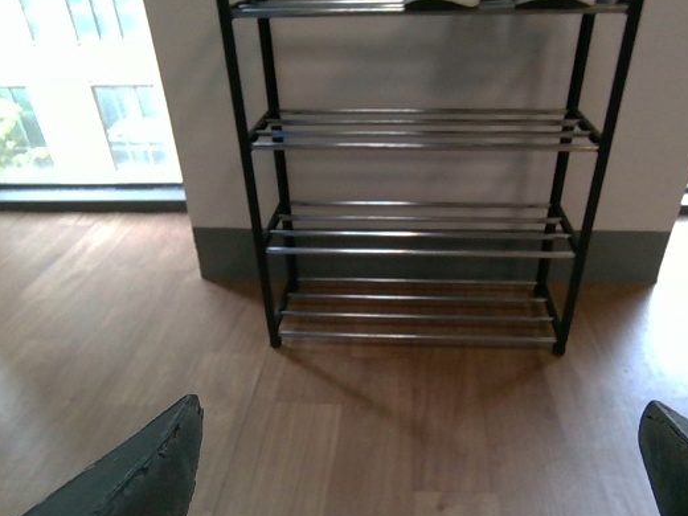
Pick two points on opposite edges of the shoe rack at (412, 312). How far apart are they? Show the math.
Real span ≈ 53.6 cm
Edge pixels: (242, 163), (607, 163)
Span in pixels = 607 - 242 = 365 px
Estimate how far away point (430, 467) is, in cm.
71.5
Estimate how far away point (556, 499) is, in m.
0.670
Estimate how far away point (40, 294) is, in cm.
108.3
